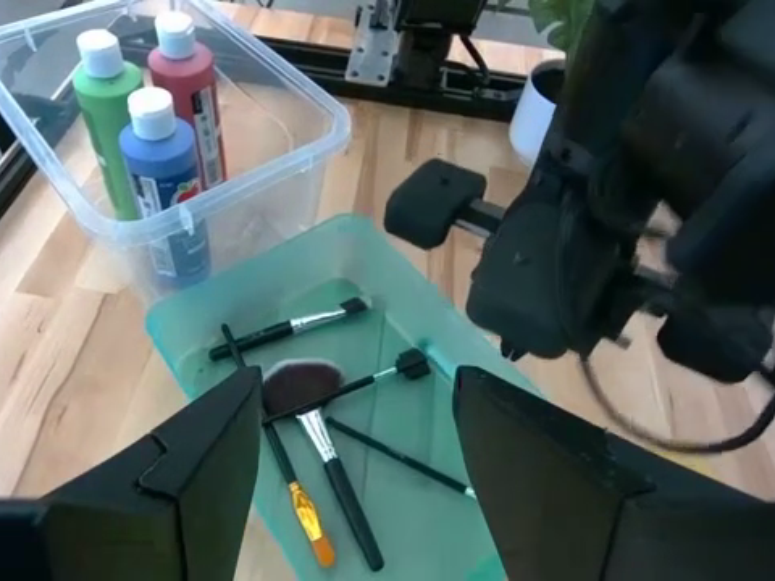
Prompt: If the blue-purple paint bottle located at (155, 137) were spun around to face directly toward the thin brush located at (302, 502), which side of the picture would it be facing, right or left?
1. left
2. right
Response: 2

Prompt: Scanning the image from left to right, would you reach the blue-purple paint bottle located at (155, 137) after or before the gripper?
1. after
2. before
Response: 2

